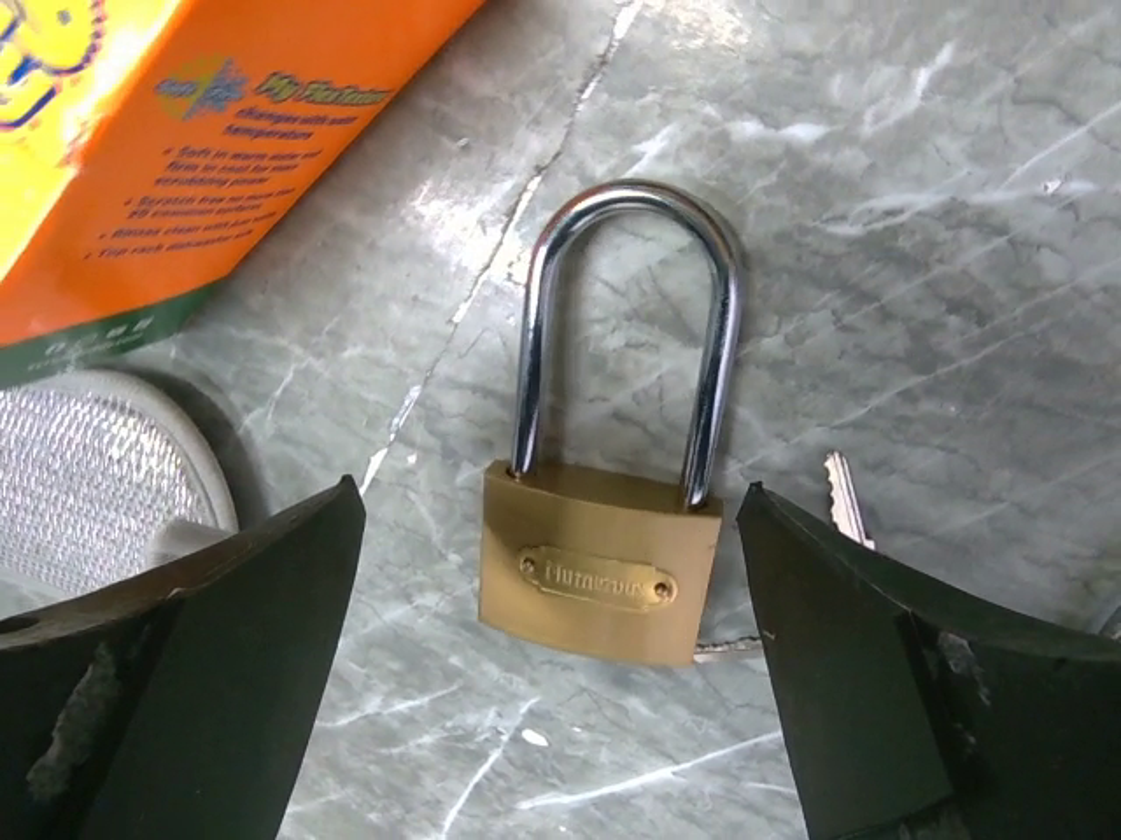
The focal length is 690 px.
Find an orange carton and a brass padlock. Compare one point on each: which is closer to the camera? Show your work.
Orange carton: pixel (169, 123), depth ≈ 10.6 cm
Brass padlock: pixel (598, 555), depth ≈ 16.3 cm
Compare the depths: 10.6 < 16.3
Closer: orange carton
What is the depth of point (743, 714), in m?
0.187
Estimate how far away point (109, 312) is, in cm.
14.9
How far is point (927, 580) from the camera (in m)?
0.092
